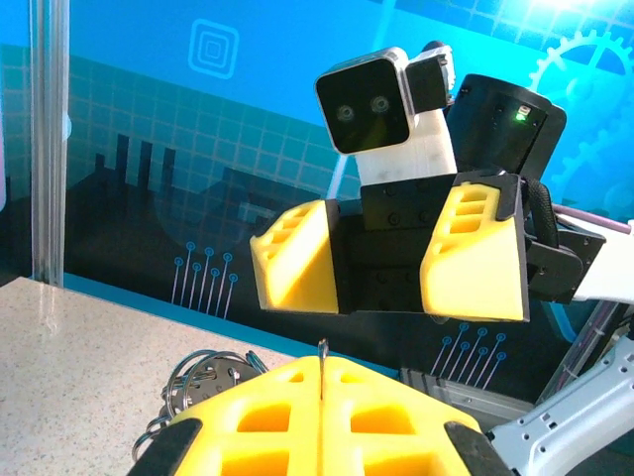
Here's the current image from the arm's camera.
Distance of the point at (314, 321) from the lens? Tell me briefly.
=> 0.750m, roughly.
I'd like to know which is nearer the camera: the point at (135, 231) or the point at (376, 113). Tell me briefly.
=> I'd say the point at (376, 113).
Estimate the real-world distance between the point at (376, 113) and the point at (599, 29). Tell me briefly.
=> I'd say 0.558m.
